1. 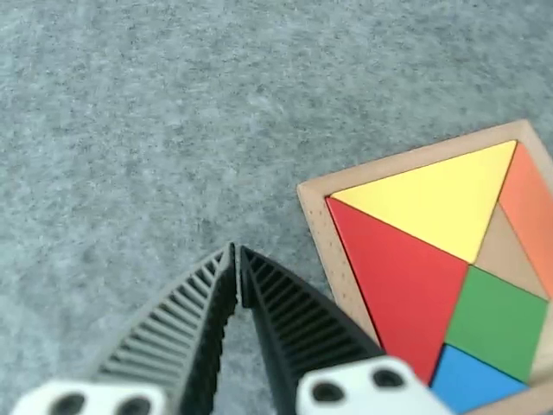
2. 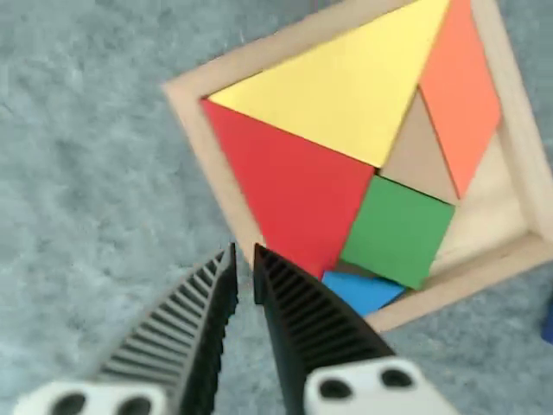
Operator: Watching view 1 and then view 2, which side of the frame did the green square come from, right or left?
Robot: Right.
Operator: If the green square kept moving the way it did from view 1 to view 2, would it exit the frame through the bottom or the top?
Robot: The top.
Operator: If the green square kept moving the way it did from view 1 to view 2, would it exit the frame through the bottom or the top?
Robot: The top.
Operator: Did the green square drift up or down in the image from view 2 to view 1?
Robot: Down.
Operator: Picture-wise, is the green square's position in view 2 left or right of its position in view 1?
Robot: Left.
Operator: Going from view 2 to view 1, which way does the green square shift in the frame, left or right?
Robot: Right.
